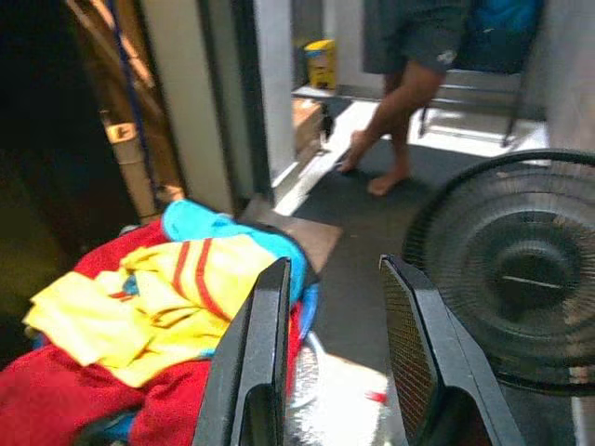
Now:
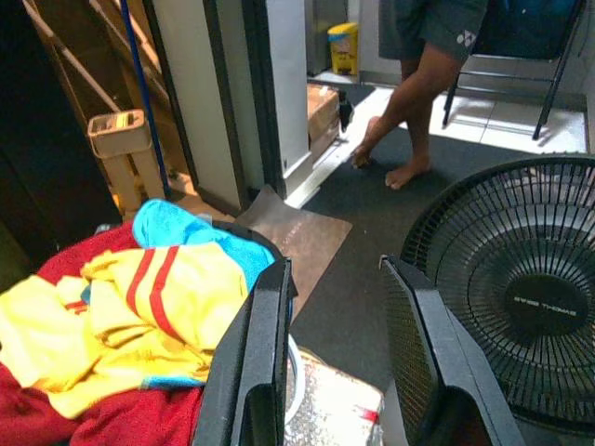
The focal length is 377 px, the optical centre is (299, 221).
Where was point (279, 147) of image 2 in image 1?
[268, 157]
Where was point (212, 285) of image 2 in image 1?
[249, 270]
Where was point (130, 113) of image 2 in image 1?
[120, 127]
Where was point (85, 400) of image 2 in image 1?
[147, 371]
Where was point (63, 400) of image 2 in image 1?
[126, 373]
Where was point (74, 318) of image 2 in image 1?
[121, 305]
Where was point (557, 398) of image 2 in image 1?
[542, 364]
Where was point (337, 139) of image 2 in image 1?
[320, 150]
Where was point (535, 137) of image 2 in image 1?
[503, 145]
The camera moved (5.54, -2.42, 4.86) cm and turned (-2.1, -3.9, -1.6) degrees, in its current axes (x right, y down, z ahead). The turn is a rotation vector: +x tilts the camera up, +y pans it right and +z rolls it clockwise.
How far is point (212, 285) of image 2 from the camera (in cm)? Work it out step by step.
Match in image 1: (249, 270)
Lens distortion: small
With the camera's turn undone = (249, 270) rotated by (2.1, 3.9, 1.6) degrees = (274, 255)
Parallax in x = 274 − 212 = 62 px
Pixels from centre = 274 − 299 = -25 px
Depth = (focal length × move right − pixels from centre × move ahead) ÷ parallax = (377 × 5.54 − (-25) × 4.86) ÷ 62 = (2088.58 − (-121.5)) ÷ 62 = 2210.08 ÷ 62 = 35.6 cm
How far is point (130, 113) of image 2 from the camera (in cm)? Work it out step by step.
Match in image 1: (120, 127)
Lens distortion: small
With the camera's turn undone = (120, 127) rotated by (2.1, 3.9, 1.6) degrees = (152, 111)
Parallax in x = 152 − 130 = 22 px
Pixels from centre = 152 − 299 = -147 px
Depth = (focal length × move right − pixels from centre × move ahead) ÷ parallax = (377 × 5.54 − (-147) × 4.86) ÷ 22 = (2088.58 − (-714.42)) ÷ 22 = 2803 ÷ 22 = 127.4 cm
